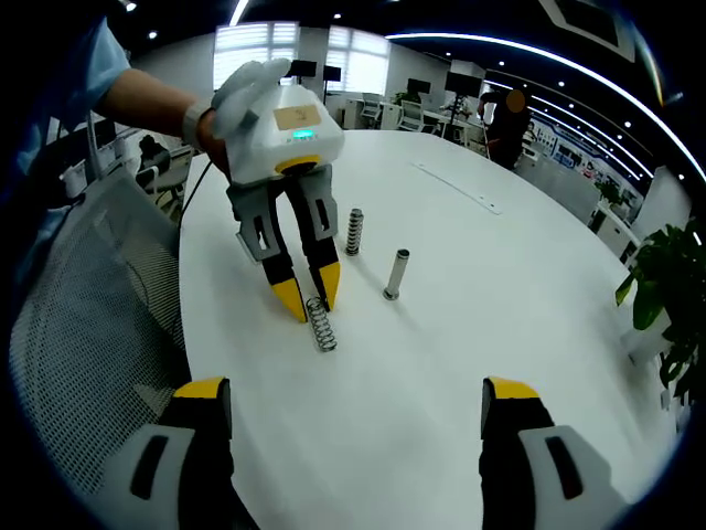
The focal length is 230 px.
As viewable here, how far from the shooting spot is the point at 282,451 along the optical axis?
128 millimetres

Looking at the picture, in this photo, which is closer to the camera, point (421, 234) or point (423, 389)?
point (423, 389)

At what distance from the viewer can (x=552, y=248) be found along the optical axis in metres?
0.378

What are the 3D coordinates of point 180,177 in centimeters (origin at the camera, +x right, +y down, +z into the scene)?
(-144.5, -78.1, 136.9)

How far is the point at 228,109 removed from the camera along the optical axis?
0.083m

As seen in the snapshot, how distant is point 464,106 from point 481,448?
14.951 feet

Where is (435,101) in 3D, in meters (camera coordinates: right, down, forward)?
(1.923, -4.273, 4.390)

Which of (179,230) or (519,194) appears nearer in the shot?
(179,230)

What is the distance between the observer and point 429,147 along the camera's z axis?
803 millimetres

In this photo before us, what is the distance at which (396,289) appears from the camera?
23.7cm

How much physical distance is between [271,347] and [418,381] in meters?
0.132

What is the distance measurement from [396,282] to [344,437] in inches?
5.93

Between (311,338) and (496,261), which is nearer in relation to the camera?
(311,338)

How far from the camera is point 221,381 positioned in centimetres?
9.3

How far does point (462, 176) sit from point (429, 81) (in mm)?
5749

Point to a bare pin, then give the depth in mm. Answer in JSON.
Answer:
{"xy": [396, 275], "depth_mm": 222}

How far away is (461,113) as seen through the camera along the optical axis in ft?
9.825

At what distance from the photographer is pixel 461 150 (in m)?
0.894
